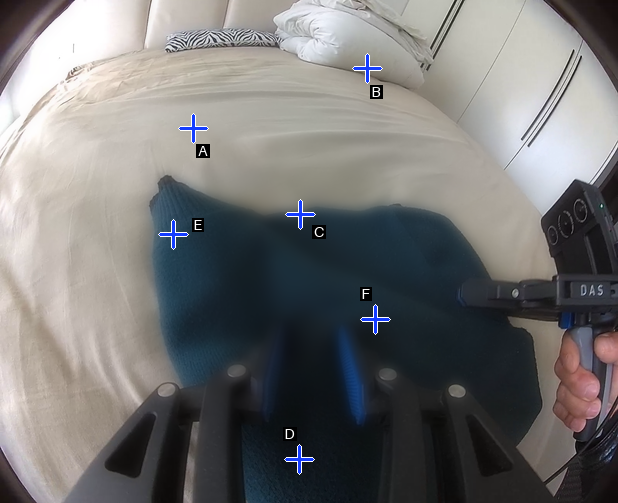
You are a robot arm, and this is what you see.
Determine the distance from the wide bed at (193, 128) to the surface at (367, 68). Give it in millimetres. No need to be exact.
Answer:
Estimated: 860mm.
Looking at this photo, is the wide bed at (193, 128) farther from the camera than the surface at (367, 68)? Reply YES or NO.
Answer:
NO
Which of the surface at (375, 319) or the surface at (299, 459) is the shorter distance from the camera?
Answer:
That's the surface at (299, 459).
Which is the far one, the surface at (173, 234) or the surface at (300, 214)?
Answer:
The surface at (300, 214) is deeper.
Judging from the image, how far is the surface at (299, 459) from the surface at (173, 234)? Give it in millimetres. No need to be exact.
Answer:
The distance is about 131mm.
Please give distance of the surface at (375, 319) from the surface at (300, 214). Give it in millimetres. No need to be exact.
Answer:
Around 85mm, point to point.
